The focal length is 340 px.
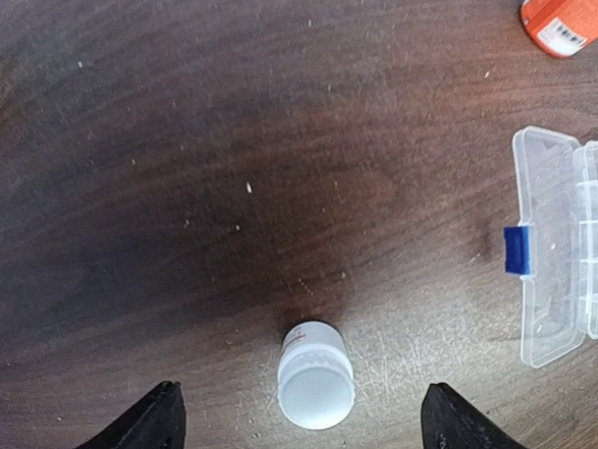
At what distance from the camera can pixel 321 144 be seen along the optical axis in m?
0.18

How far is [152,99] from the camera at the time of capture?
7.15 inches

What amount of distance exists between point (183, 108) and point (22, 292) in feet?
0.55

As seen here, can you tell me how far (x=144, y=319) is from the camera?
0.18m

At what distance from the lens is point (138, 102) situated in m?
0.18

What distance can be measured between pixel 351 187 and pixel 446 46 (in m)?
0.11

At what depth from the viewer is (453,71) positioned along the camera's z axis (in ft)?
0.58

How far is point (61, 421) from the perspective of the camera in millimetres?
177

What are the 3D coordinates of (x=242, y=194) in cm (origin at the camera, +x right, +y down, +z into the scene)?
(-2.9, -1.6, 17.8)

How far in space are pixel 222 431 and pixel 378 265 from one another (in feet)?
0.44

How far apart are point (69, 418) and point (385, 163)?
26.8 centimetres

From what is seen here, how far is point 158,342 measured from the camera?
0.18 m

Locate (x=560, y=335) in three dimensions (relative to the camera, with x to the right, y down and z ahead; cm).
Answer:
(17.0, 7.2, 17.0)

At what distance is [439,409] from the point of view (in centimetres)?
7.9

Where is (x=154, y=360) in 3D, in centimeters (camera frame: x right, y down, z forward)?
(-8.4, 7.9, 17.7)

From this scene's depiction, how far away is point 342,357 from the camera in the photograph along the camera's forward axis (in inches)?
5.34

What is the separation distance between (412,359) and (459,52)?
185 millimetres

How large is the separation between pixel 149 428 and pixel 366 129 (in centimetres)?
16.6
